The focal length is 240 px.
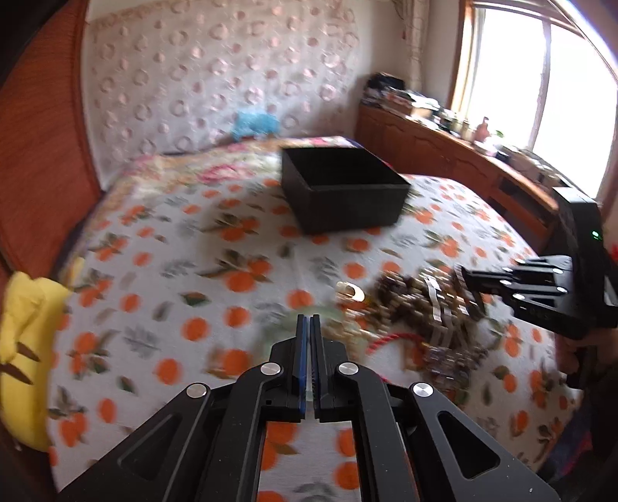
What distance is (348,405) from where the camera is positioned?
0.063 metres

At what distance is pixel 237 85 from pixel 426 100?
1486mm

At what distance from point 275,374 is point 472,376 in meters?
0.175

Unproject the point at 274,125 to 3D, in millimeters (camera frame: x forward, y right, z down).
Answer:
(1737, -283, -1148)

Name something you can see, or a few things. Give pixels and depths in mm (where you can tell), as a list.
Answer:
- jade bangle (286, 328)
- cluttered wooden sideboard (463, 154): 1104 mm
- yellow plush toy (27, 347)

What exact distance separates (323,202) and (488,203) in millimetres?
1340

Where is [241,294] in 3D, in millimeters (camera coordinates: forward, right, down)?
(191, -56, 27)

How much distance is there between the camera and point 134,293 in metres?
0.176

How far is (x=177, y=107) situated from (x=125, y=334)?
1991 mm

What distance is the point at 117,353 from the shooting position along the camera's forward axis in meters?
0.134

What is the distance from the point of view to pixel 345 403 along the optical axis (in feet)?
0.208

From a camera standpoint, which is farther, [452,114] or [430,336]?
[452,114]

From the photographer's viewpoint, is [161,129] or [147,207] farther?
[161,129]

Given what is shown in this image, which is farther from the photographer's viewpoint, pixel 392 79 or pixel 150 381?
pixel 392 79

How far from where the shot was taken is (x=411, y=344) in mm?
169

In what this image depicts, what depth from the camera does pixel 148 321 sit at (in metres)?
0.160

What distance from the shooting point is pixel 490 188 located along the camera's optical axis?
1.003m

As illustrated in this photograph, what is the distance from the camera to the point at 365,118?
1858 mm
